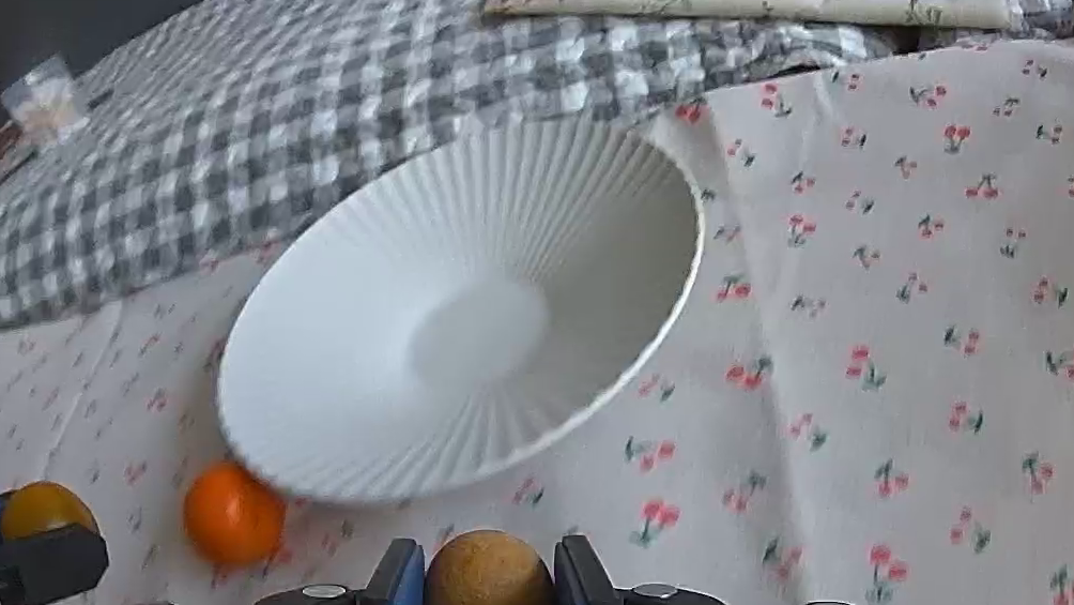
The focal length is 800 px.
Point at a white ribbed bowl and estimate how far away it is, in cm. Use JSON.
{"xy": [488, 293], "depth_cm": 36.4}
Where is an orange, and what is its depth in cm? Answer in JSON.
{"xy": [232, 520], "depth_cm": 29.4}
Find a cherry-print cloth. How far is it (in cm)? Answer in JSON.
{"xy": [986, 375], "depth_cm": 23.3}
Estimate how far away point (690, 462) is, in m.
0.267
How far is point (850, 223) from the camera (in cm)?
30.6
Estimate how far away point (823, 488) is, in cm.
23.8
